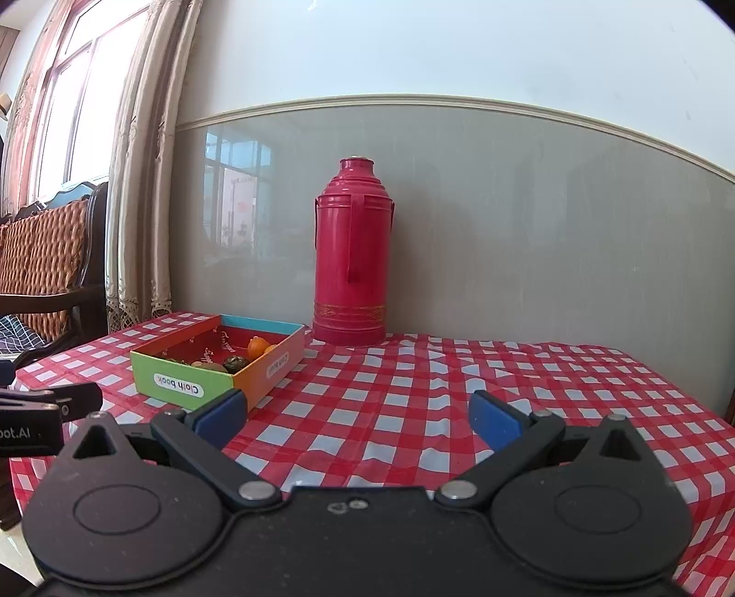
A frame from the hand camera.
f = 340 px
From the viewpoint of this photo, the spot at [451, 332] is 75 centimeters away.
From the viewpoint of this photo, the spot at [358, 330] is 64 centimeters away.
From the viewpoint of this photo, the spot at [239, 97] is 77 centimeters away.
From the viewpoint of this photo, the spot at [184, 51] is 69 centimeters away.
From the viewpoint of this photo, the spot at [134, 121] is 67 centimeters away.
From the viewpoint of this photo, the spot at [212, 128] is 80 centimeters away.
